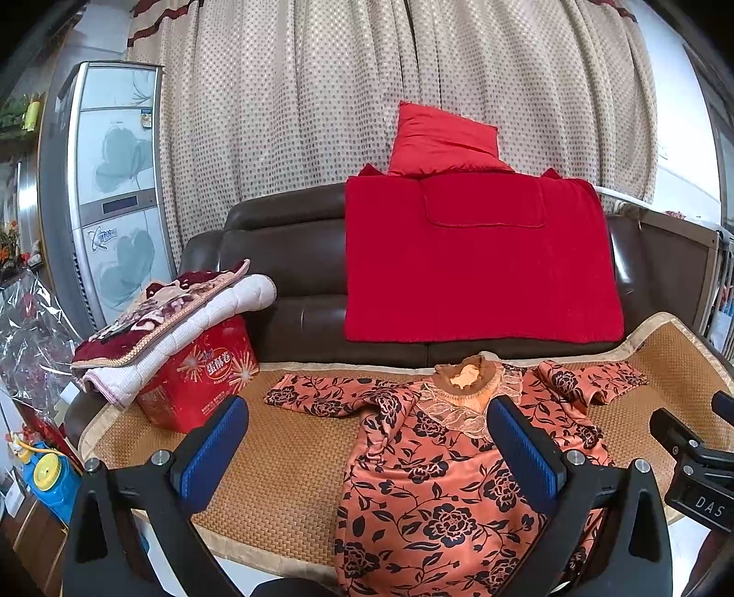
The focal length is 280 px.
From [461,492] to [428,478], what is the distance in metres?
0.058

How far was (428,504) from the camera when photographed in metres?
0.333

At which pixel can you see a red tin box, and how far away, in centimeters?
(202, 377), 53.8 centimeters

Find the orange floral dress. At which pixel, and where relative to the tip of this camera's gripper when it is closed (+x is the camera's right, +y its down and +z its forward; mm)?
(441, 478), offset (119, 219, 243)

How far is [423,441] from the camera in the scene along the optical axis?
457 millimetres

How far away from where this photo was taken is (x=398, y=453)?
0.434 meters

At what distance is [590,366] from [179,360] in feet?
3.212

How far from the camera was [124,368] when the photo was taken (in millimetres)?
352

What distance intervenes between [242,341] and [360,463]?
43.6 cm

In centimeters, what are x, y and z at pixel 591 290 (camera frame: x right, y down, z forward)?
(69.3, -7.2, 65.5)

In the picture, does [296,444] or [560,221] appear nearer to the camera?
[296,444]

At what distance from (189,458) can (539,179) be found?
1047 mm

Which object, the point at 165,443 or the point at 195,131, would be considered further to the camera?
the point at 195,131

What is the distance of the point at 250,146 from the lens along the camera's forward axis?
919mm

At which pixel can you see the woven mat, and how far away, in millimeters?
(285, 459), 435 millimeters

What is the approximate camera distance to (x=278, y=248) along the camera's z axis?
0.853 metres

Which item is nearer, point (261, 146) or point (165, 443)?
point (165, 443)

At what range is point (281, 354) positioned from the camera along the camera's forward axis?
0.781 metres

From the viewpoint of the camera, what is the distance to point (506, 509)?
29.6 cm

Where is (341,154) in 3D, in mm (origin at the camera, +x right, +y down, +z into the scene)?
(-86, -603, 946)
